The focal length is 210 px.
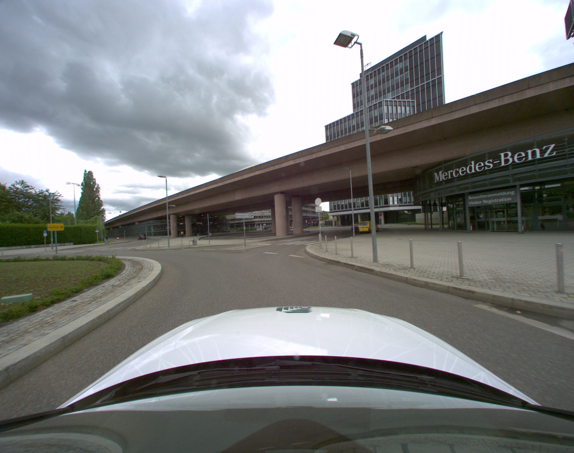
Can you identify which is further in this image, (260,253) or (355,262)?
(260,253)

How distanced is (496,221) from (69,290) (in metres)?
35.0

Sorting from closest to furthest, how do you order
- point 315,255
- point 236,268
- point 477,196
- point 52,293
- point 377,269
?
1. point 52,293
2. point 377,269
3. point 236,268
4. point 315,255
5. point 477,196

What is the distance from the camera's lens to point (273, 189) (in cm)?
3864

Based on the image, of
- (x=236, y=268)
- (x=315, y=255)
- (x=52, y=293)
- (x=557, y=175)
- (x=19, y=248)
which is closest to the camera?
(x=52, y=293)

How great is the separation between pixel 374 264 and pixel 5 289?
36.9ft

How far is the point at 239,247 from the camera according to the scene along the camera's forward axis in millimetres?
21089

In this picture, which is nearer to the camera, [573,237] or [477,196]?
[573,237]

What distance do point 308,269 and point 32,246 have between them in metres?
52.9

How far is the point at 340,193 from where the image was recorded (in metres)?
46.7

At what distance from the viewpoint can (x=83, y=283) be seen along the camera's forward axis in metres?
5.86

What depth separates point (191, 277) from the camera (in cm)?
749

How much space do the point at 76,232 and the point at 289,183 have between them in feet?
142

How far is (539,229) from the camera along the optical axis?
1862cm

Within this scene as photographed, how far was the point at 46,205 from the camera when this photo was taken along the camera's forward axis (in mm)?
41557

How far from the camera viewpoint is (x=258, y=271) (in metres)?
8.12

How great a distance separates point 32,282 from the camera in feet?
22.8

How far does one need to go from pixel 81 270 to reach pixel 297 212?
34.2 meters

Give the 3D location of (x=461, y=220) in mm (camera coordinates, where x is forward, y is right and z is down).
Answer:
(26971, 21376, -606)

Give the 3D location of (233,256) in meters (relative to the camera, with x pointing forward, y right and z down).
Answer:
(13.63, -3.63, 1.99)

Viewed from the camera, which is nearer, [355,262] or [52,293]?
[52,293]

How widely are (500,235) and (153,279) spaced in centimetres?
2294

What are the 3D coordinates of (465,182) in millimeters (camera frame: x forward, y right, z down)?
(20571, 16714, -4010)
